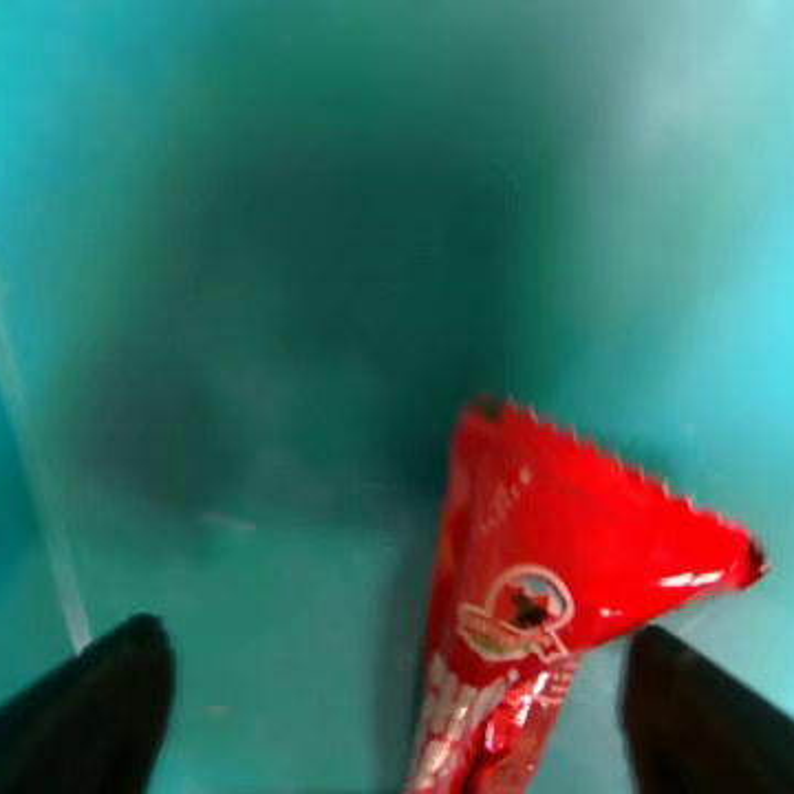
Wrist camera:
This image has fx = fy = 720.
**I'd like the distance from the camera to the wrapper located at x=550, y=585. A rough figure will do.**
About 8 cm

**wrist cam: the wrapper located at x=550, y=585 above or below the jaws' center line, how far
A rough figure will do.**
2 cm up

**Identify whether the wrapper located at x=550, y=585 is left or right of the gripper in the image.**
Right

